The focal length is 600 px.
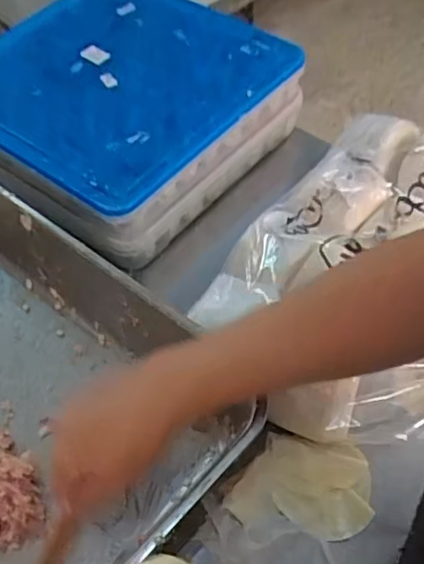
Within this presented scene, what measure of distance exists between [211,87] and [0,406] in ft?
1.248

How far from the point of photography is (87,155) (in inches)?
23.93

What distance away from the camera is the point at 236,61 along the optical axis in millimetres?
680

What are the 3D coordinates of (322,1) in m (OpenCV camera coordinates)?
(0.394, -0.972, 2.350)

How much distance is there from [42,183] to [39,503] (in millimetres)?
308

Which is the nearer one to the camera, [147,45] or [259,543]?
[259,543]

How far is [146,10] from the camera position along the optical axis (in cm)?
75.7

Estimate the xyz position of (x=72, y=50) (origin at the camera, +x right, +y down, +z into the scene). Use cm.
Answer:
(-15.6, -25.2, 73.5)

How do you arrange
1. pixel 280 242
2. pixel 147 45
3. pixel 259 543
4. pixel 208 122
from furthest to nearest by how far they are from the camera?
pixel 147 45, pixel 208 122, pixel 280 242, pixel 259 543

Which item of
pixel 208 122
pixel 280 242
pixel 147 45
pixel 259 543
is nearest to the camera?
pixel 259 543

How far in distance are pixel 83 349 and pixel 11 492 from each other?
151 millimetres

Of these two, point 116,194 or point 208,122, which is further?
point 208,122

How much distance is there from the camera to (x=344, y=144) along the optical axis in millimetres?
629

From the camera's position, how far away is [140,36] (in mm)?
735

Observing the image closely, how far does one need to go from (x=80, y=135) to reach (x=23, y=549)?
1.295 ft

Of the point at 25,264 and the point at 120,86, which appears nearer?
the point at 25,264

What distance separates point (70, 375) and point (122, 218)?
0.488 ft

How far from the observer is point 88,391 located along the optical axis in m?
0.406

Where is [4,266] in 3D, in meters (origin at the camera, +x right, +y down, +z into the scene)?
(-0.207, -0.013, 0.613)

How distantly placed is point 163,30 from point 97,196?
0.255 metres

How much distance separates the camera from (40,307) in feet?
1.926

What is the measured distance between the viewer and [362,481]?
0.464 meters

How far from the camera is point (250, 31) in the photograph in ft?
2.311
